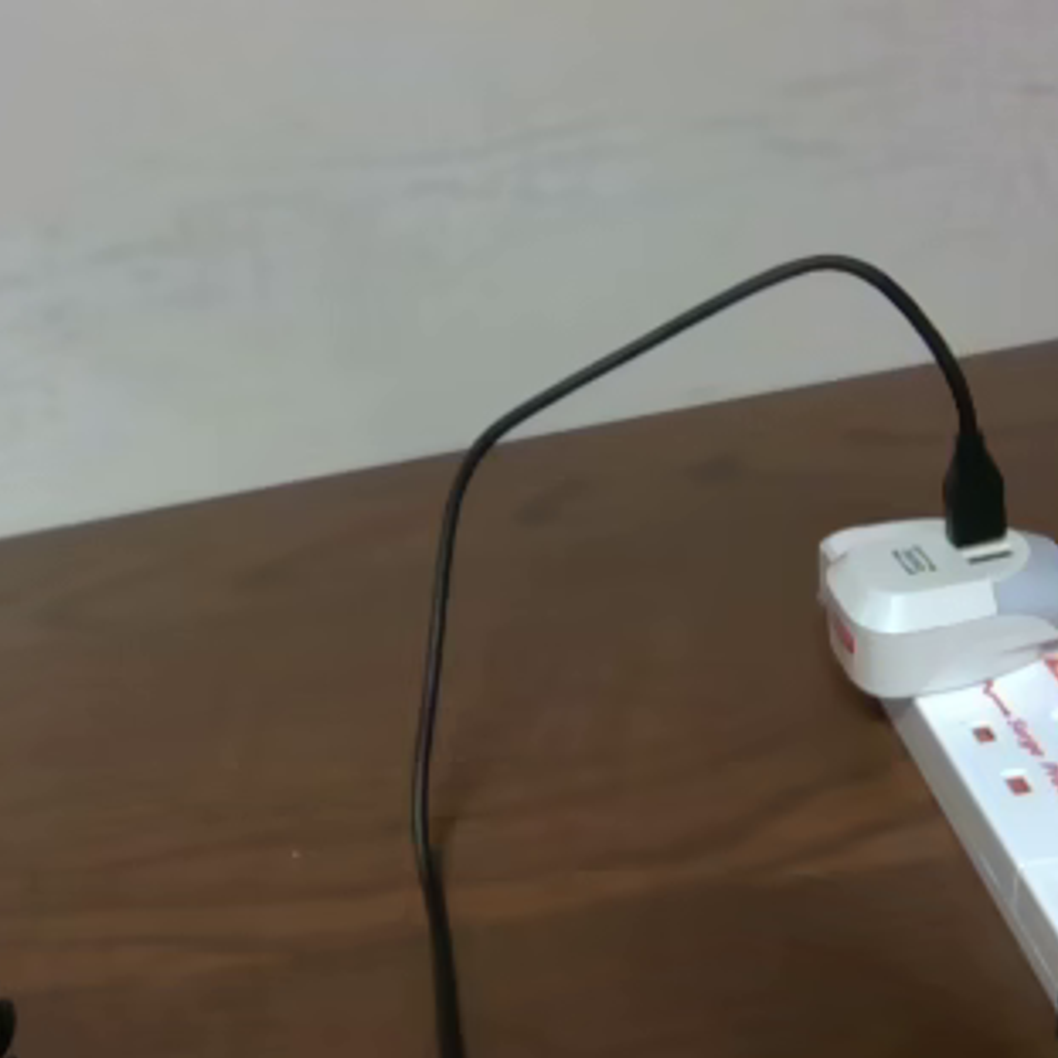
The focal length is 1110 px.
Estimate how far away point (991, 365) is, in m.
0.579
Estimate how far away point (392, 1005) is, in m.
0.303
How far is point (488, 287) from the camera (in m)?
0.565
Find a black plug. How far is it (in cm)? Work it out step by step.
Position in the image: (974, 508)
Opposite edges: (967, 430), (978, 542)
Apparent size = √((978 - 967)² + (542 - 430)²) = 113 px
Real size ≈ 3.4 cm
Depth = focal length × real size / apparent size = 1110 × 3.4 / 113 = 33.4 cm
